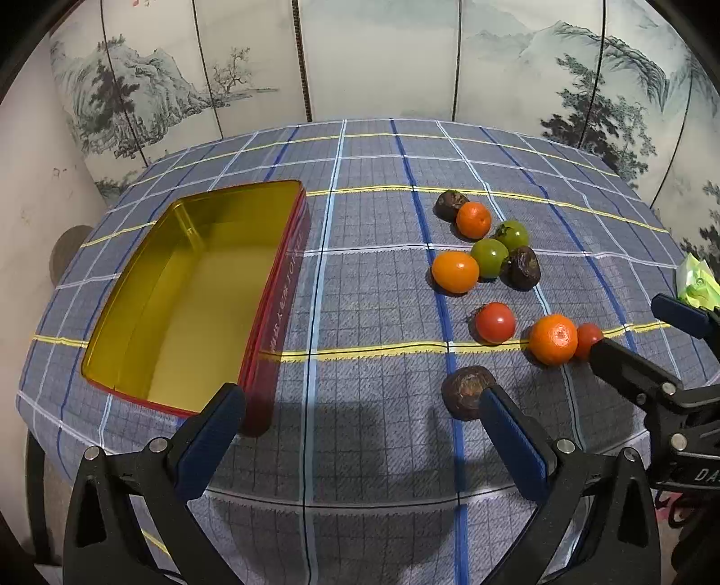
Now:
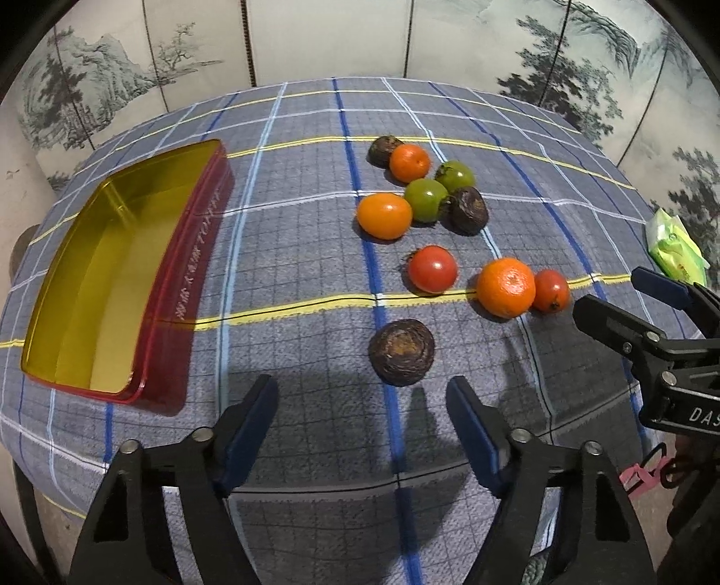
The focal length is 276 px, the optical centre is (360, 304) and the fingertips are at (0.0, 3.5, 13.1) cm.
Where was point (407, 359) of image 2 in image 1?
[475, 399]
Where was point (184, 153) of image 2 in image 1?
[264, 188]
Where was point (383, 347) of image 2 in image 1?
[457, 388]
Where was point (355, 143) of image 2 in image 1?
[422, 194]
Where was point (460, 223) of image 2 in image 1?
[517, 281]
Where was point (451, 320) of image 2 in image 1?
[507, 367]
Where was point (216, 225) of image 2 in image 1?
[299, 264]
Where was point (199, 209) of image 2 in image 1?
[288, 248]
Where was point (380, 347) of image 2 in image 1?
[453, 388]
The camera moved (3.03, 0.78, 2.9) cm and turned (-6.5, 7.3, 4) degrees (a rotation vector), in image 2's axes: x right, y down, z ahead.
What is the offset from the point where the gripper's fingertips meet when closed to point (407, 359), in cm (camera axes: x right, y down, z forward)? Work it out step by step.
Match in image 1: (475, 399)
Lens distortion: too large to triangulate
Depth ≈ 13.7 cm
Right of the camera = (x - centre x) · depth / focal length = (407 - 360) · 13.7 / 276 = 2.3 cm
Down from the camera = (y - centre y) · depth / focal length = (359 - 304) · 13.7 / 276 = 2.7 cm
From the fingertips = (right, down, depth) - fingertips = (2.3, 2.7, 13.7) - (0.0, 3.5, 13.1) = (2.3, -0.8, 0.6) cm
Between the fingers? maybe
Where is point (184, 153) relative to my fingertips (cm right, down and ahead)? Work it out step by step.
Match in image 1: (264, 188)
Lens distortion: too large to triangulate
Depth ≈ 20.4 cm
Right of the camera ≈ -17.7 cm
Down from the camera ≈ -15.1 cm
From the fingertips = (right, down, depth) - fingertips = (-17.7, -15.1, 20.4) - (0.0, 3.5, 13.1) = (-17.7, -18.6, 7.3) cm
Between the fingers? no
